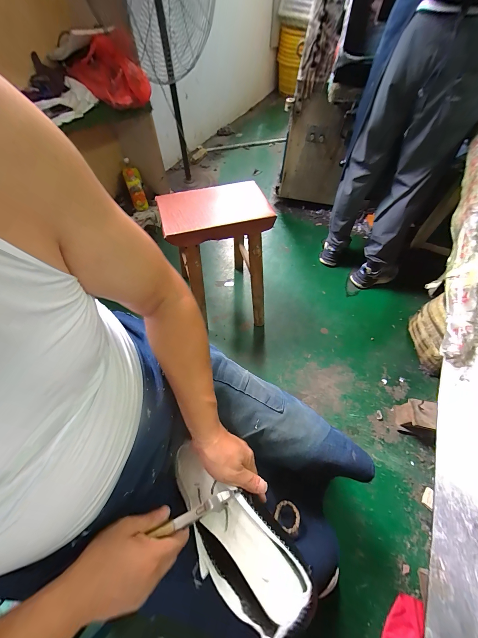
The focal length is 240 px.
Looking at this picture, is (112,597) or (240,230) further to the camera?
(240,230)

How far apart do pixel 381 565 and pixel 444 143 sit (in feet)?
4.441

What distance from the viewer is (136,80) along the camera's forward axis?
101.4 cm

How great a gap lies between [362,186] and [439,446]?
1065 millimetres

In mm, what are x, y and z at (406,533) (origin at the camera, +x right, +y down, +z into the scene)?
(528, 675, 758)

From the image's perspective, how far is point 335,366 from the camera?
1061 millimetres

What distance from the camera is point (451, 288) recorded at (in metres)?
0.448

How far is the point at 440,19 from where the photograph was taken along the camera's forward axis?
2.277ft

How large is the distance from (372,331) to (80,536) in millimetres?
1232

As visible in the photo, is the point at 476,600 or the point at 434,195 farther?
the point at 434,195

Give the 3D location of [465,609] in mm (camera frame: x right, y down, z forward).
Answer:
(203, 261, 216)

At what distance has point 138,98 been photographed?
3.478ft

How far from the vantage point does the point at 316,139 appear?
135.9 centimetres

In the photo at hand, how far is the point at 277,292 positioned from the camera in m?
1.303

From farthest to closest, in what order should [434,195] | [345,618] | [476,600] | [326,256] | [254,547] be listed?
[326,256] → [434,195] → [345,618] → [254,547] → [476,600]

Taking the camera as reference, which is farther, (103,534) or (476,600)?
(103,534)

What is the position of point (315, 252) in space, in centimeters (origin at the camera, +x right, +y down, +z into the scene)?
(45.7, -39.9, 144.1)

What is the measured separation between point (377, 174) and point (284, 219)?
0.704 meters

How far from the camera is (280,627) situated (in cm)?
27.1

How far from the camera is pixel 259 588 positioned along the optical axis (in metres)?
0.297

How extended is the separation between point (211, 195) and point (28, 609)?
0.966 meters

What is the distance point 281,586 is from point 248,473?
0.392ft

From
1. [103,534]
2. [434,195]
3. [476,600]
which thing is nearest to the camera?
[476,600]
